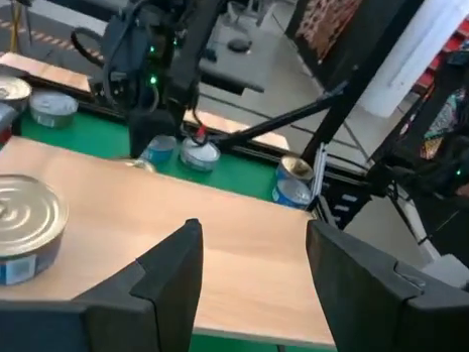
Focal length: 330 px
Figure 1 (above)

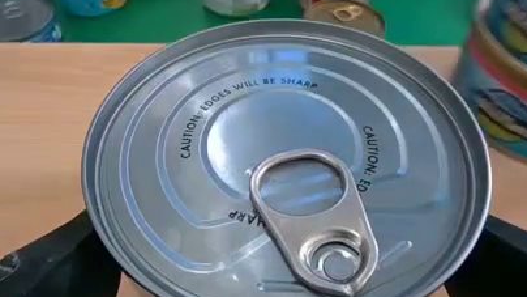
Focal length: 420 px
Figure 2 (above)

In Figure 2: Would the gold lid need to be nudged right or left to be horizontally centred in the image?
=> left
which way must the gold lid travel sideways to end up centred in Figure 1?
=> right
